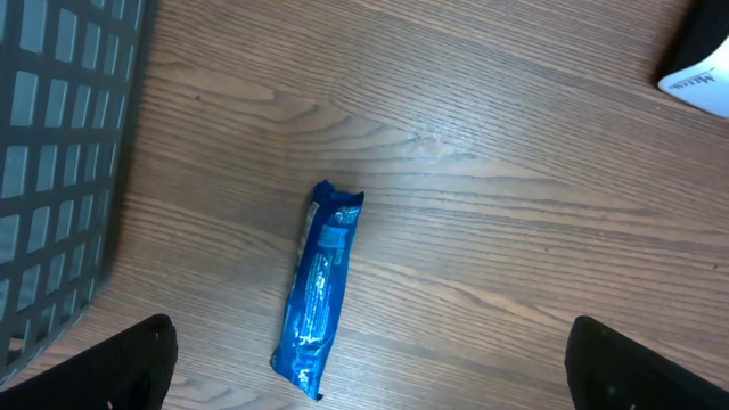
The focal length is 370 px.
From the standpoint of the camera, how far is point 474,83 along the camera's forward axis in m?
0.33

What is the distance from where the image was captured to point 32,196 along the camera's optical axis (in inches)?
7.84

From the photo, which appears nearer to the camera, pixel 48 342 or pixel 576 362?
pixel 576 362

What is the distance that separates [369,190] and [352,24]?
144mm

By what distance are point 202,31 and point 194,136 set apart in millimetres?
88

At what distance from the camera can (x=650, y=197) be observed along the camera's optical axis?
0.35 m

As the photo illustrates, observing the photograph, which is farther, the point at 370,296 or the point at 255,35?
the point at 370,296

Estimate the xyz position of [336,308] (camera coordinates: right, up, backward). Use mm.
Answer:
(-25, -88, -319)

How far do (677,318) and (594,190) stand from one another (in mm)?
163

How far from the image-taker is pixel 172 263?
339 millimetres

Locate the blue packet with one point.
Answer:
(319, 289)

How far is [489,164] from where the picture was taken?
0.34 m

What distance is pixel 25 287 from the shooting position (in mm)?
212

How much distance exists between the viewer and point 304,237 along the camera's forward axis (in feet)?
1.02

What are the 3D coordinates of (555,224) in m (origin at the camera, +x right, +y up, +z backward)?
(0.179, -0.018, -0.348)

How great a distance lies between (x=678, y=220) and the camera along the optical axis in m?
0.35

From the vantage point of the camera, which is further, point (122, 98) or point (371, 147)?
point (371, 147)

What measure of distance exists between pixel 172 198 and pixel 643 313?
1.528ft
